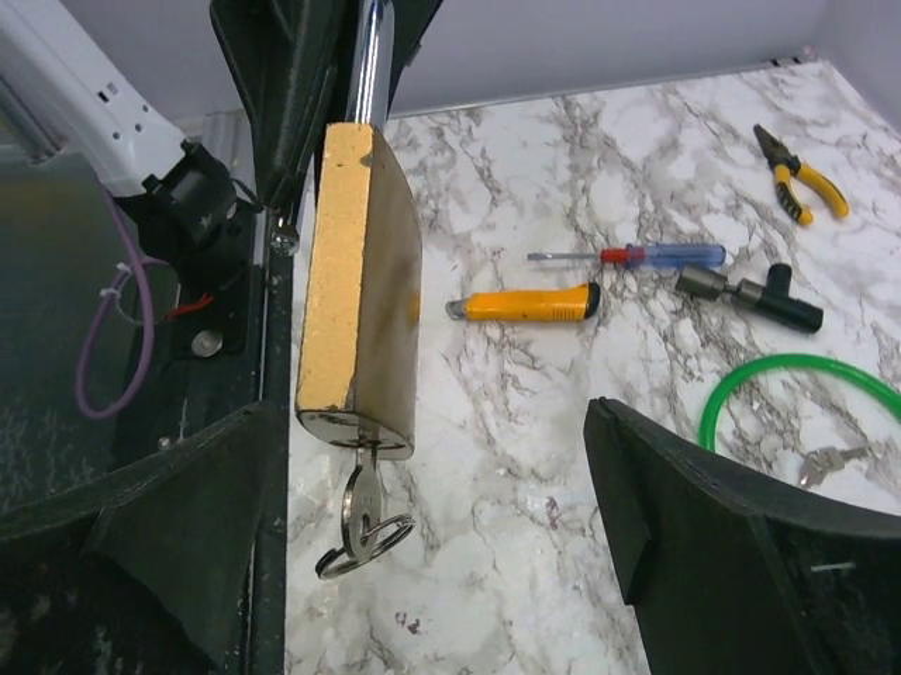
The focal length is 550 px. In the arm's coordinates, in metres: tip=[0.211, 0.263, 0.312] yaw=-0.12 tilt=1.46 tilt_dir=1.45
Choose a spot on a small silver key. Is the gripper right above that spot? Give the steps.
Small silver key: pixel (821, 463)
Spot straight below the gripper: (433, 413)
Error right in the picture: about 0.287 m
Error up in the picture: about 0.092 m (measured parallel to the ground, though from here the point appears below the landing spot)
Picture right, in the arm's axes = (cos(yaw), sin(yaw)) = (cos(-0.12), sin(-0.12)) = (0.993, -0.120)
Picture up, in the arm's axes = (-sin(yaw), cos(yaw)) = (0.120, 0.993)
Move = error right * picture right + error up * picture up = 0.287 * (0.993, -0.120) + 0.092 * (0.120, 0.993) = (0.296, 0.057) m
New position = tip + move = (0.211, 0.263) + (0.296, 0.057) = (0.507, 0.320) m
Length of the move = sqrt(0.296^2 + 0.057^2) = 0.301 m
Lined up (within 0.02 m)? 0.301 >= 0.02, so no
